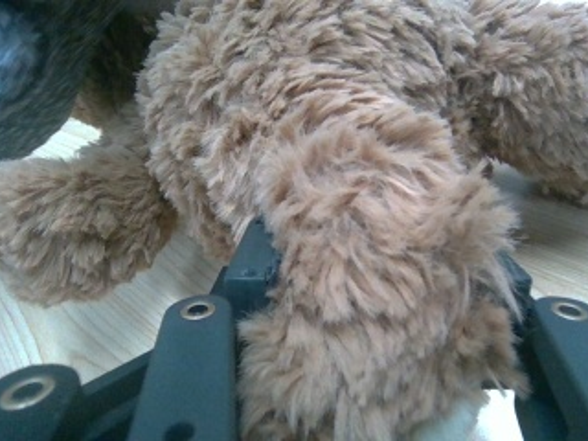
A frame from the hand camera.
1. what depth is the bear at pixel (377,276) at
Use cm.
About 6.6cm
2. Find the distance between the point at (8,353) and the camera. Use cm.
About 21.1cm
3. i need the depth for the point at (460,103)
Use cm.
About 12.6cm
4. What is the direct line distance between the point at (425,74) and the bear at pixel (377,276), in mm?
About 61mm
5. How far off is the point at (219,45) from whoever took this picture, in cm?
About 9.7cm
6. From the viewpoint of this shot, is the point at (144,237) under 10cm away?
No
